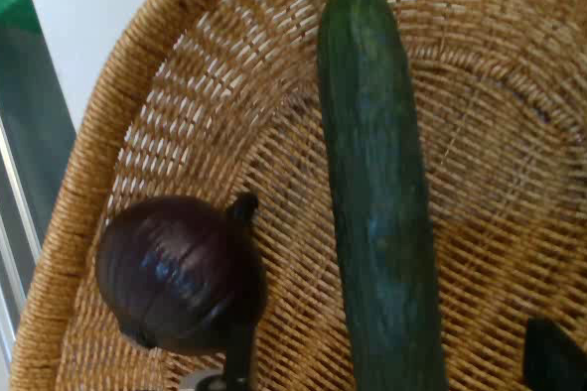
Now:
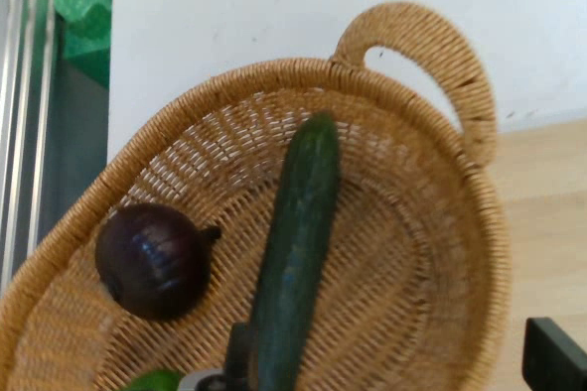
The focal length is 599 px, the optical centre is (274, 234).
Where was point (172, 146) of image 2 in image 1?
[146, 104]
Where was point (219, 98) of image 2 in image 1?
[186, 8]
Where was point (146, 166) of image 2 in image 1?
[122, 146]
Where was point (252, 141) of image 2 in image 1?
[256, 54]
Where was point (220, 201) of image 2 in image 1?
[240, 155]
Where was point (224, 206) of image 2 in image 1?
[249, 160]
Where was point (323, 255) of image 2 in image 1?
[420, 194]
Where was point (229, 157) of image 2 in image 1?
[232, 88]
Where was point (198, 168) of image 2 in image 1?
[194, 119]
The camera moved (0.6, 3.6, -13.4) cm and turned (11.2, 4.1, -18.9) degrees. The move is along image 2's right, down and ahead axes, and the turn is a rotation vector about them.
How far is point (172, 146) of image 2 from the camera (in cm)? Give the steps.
In image 1: (146, 104)
Lens distortion: small
With the camera's turn undone = (146, 104) rotated by (-11.2, -4.1, 18.9) degrees = (135, 179)
Parallax in x = 135 - 172 = -37 px
Pixels from centre = 135 - 274 = -139 px
Depth = (focal length × move right - pixels from centre × move ahead) / parallax = (599 × 0.6 - (-139) × (-13.4)) / (-37) = (359.4 - 1862.6) / (-37) = -1503.2 / (-37) = 40.6 cm
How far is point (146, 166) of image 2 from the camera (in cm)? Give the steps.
In image 1: (122, 146)
Lens distortion: small
With the camera's turn undone = (122, 146) rotated by (-11.2, -4.1, 18.9) degrees = (97, 210)
Parallax in x = 97 - 146 = -49 px
Pixels from centre = 97 - 274 = -177 px
Depth = (focal length × move right - pixels from centre × move ahead) / parallax = (599 × 0.6 - (-177) × (-13.4)) / (-49) = (359.4 - 2371.8) / (-49) = -2012.4 / (-49) = 41.1 cm
